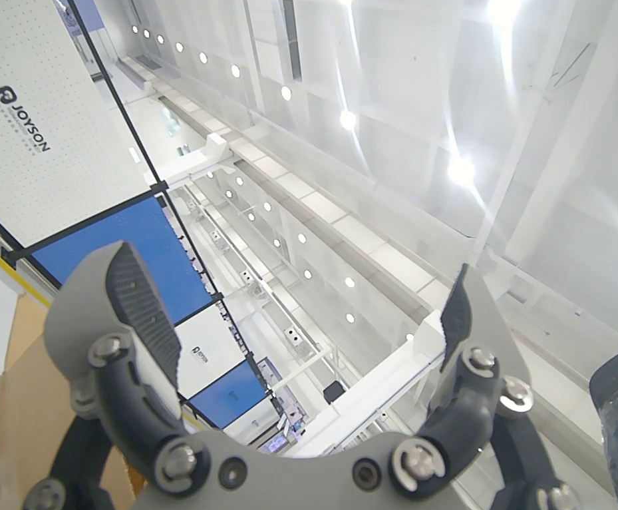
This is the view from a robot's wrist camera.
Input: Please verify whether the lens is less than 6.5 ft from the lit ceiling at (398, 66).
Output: No.
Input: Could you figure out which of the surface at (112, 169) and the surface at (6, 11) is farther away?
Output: surface at (112, 169)
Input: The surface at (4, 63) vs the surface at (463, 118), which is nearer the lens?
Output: surface at (4, 63)
